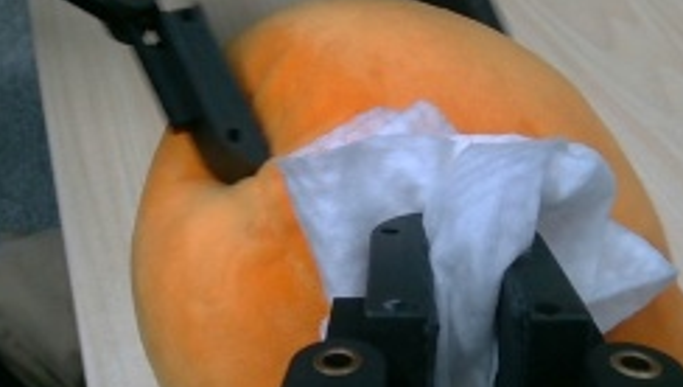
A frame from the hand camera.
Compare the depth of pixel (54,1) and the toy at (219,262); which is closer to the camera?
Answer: the toy at (219,262)
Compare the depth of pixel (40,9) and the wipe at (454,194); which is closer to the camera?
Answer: the wipe at (454,194)
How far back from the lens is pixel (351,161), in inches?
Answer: 3.8 in
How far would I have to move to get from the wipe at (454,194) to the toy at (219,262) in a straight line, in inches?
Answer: 1.5 in
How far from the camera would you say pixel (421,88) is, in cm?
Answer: 11.5 cm
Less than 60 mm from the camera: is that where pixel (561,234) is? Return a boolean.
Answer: false
